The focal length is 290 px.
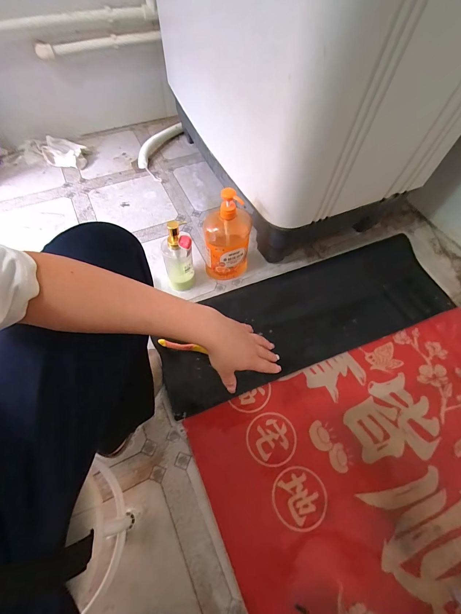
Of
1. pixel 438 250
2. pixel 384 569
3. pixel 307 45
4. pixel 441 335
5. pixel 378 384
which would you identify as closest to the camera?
pixel 384 569

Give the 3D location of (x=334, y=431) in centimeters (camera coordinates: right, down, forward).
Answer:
(23.0, 27.4, 63.6)

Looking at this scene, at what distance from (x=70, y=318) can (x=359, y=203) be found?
68.9cm

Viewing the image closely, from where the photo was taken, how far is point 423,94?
0.52 m

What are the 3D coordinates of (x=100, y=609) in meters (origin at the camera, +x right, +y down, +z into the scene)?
(-0.217, 0.503, 0.480)

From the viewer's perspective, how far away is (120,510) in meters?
0.52

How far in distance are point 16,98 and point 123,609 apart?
143.1 cm

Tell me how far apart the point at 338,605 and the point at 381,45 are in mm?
881

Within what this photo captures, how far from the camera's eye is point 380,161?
2.023 feet

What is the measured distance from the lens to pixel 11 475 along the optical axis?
30.5 cm

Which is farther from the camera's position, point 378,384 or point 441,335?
point 441,335

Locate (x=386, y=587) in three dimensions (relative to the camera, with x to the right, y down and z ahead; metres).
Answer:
(0.276, 0.496, 0.509)

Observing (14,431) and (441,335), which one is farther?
(441,335)

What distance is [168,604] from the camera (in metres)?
0.48

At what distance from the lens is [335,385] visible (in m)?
0.68

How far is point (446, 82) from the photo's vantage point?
1.673ft

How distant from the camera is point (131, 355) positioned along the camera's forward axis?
0.52 metres

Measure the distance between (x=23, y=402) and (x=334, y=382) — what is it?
1.981 feet

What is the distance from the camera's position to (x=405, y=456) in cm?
62.0

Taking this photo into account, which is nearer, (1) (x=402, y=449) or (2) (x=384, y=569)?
(2) (x=384, y=569)

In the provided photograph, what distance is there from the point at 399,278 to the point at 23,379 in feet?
3.06

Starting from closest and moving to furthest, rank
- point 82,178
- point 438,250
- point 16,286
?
1. point 16,286
2. point 438,250
3. point 82,178

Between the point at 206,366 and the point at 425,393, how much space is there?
0.53 meters
